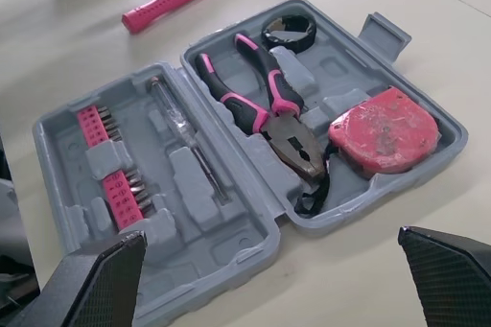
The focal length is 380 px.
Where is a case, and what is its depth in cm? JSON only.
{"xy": [209, 246], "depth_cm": 22.4}
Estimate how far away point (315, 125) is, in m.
0.258
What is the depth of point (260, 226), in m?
0.220
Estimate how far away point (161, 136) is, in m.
0.279
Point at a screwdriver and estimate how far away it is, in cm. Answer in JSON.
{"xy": [179, 123], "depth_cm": 27.6}
